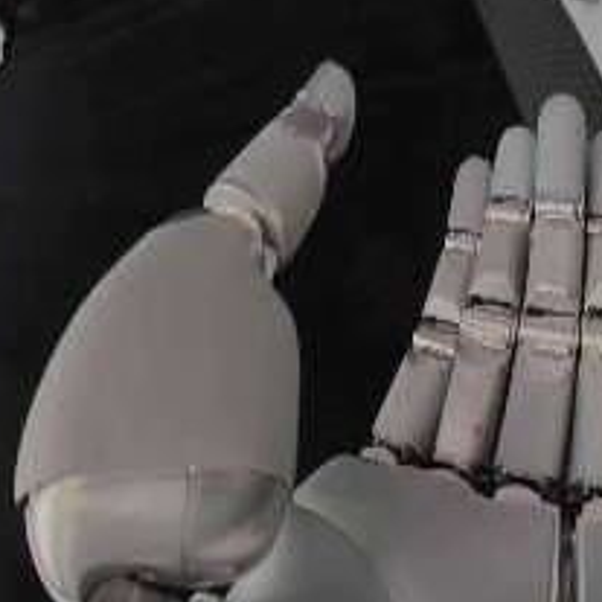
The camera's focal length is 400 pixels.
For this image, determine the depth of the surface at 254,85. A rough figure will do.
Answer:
972mm.
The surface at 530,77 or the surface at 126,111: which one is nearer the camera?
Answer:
The surface at 530,77.
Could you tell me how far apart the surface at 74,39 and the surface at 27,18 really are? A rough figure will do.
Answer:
590mm.
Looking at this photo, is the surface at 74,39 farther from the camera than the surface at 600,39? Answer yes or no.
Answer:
Yes.
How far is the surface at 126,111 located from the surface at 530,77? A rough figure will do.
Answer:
1129mm.
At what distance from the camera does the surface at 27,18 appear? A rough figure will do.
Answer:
1584mm.
